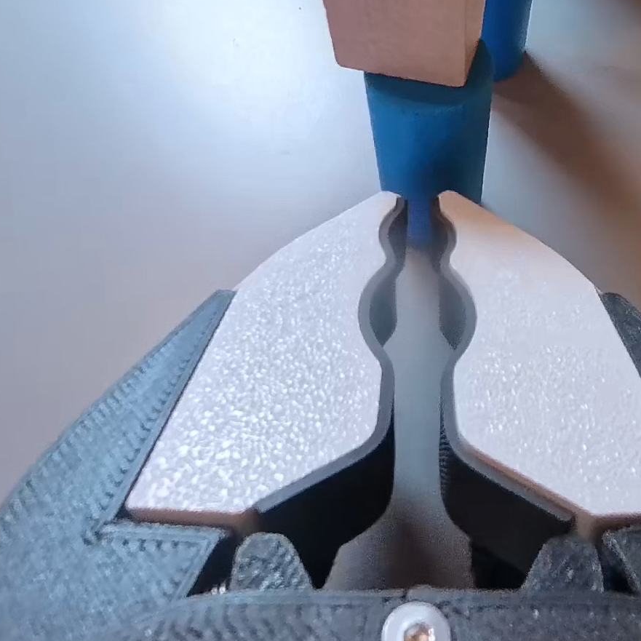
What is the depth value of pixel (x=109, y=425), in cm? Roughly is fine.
Approximately 8 centimetres.
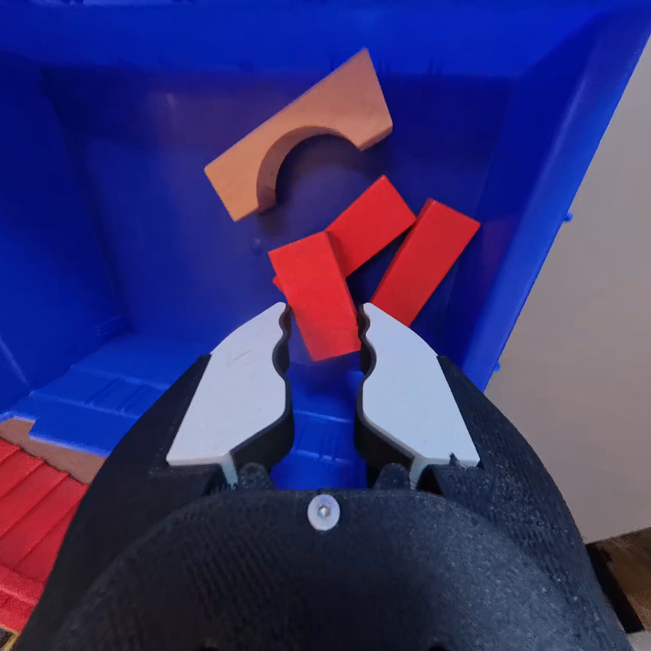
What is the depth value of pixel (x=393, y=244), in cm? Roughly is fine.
Approximately 17 centimetres.
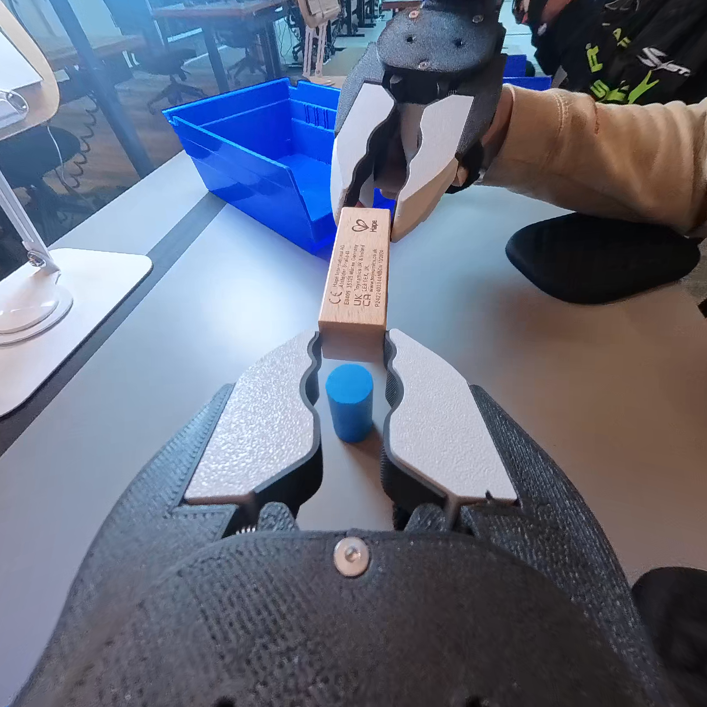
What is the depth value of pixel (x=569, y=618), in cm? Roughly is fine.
Approximately 4 centimetres.
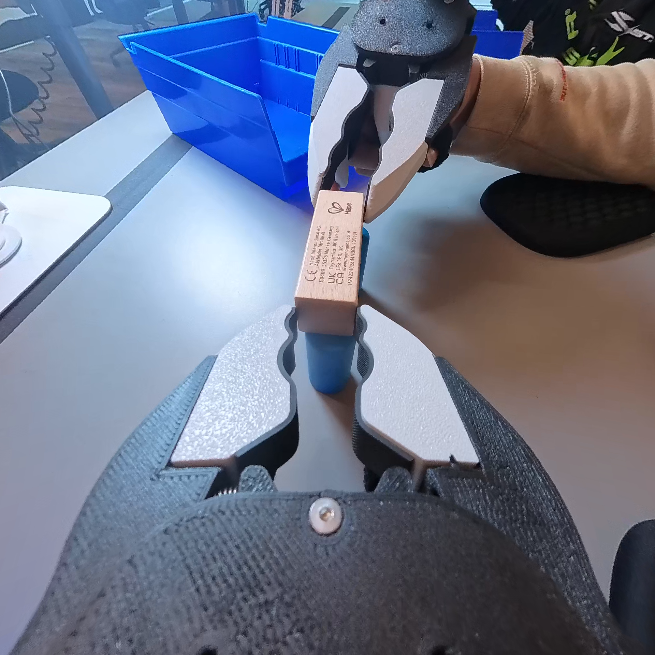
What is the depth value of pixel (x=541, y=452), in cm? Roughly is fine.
Approximately 17 centimetres.
